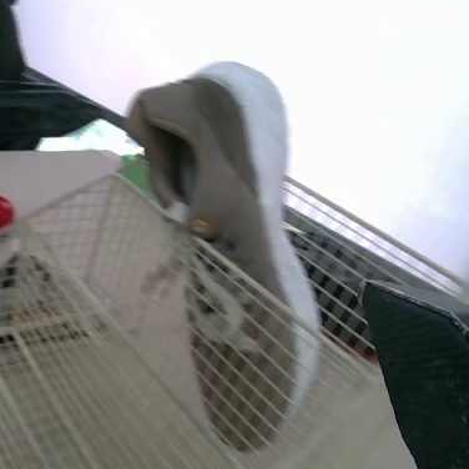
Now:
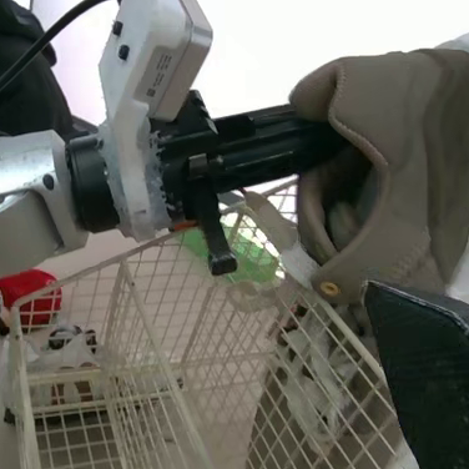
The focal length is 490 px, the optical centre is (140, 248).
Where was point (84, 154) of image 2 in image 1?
moved
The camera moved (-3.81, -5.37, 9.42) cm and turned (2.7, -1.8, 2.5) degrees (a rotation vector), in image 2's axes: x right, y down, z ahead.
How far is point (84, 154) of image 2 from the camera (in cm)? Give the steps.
In image 1: it moved, so can't triangulate
Depth ~ 21.3 cm
